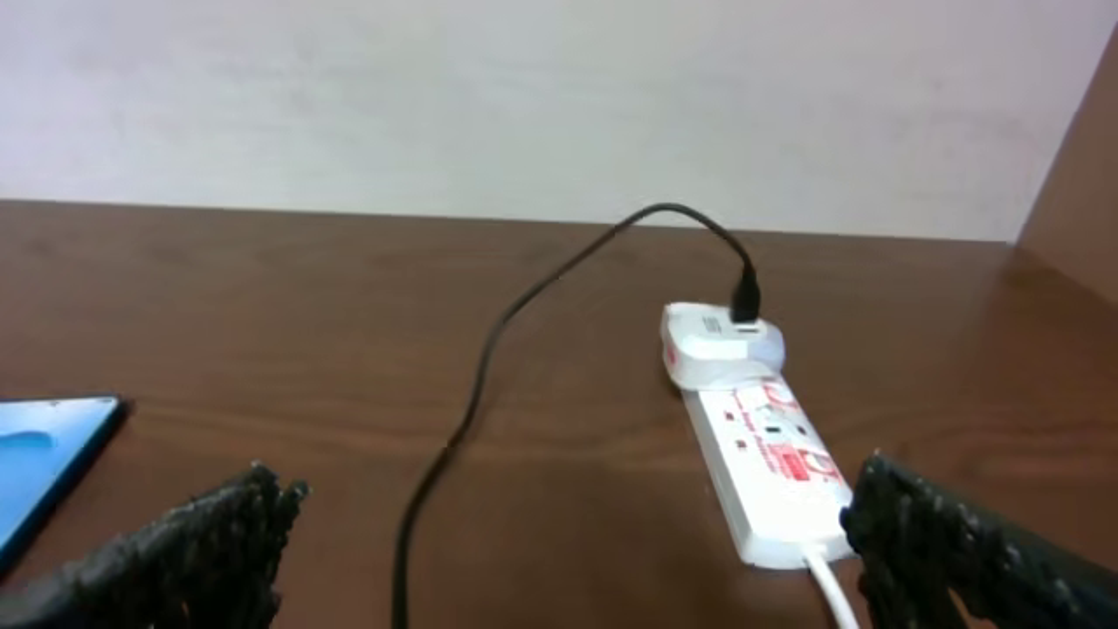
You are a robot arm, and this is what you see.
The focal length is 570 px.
[request] Please tell me how long the white adapter @ (x=781, y=488) is.
[reply] 5.9 in.
[request] How far does the white adapter @ (x=781, y=488) lie from the point of view of this shot?
[reply] 11.0 in.
